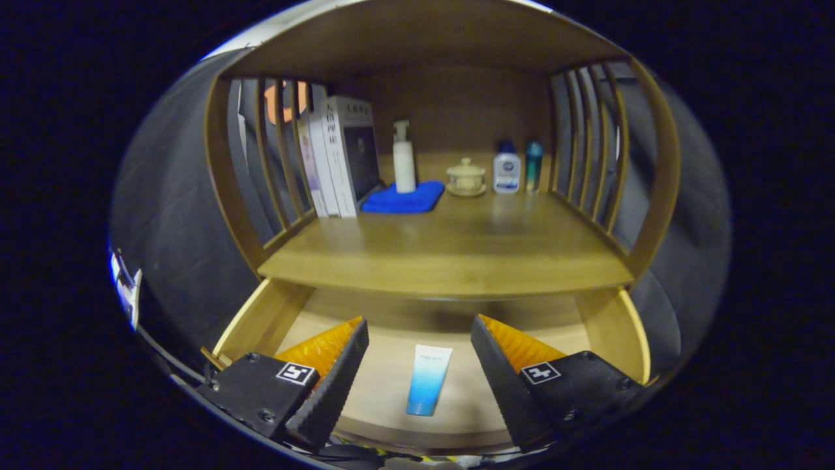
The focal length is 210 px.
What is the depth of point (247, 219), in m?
0.21
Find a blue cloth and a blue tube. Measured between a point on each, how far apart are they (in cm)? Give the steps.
Blue cloth: pixel (387, 203), depth ≈ 38.4 cm
Blue tube: pixel (430, 356), depth ≈ 23.8 cm
Offset in the image plane ≈ 26.7 cm
Depth offset = 38.4 - 23.8 = 14.6 cm
Straight-line distance = sqrt(offset in the image plane^2 + depth offset^2) = sqrt(26.7^2 + 14.6^2) = 30.4 cm
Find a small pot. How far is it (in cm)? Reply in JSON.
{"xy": [465, 173], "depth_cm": 38.8}
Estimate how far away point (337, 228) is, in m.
0.34
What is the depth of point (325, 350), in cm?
8.8
